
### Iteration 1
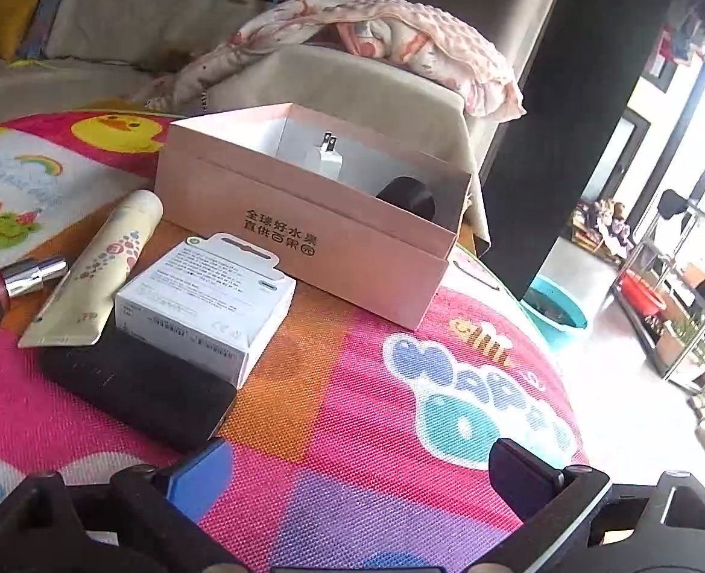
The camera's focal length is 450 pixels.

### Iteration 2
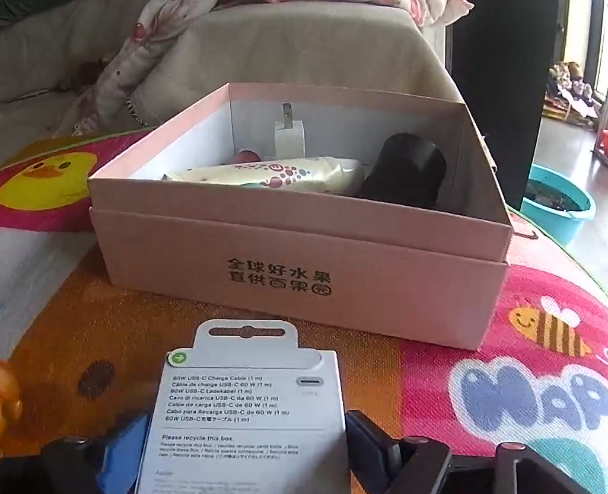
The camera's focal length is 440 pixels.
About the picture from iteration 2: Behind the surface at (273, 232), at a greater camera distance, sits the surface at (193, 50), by 9.7 in.
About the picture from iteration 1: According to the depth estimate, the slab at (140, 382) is 6.6 in from the camera.
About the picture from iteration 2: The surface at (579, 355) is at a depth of 7.8 in.
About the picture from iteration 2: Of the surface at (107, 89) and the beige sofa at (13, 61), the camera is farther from the beige sofa at (13, 61).
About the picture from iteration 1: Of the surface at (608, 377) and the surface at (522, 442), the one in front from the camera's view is the surface at (522, 442).
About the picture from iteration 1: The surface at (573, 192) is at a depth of 39.5 in.
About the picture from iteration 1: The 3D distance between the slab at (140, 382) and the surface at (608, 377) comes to 68.7 in.
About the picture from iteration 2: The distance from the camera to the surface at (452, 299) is 7.3 in.
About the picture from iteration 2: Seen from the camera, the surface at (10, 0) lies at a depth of 35.7 in.
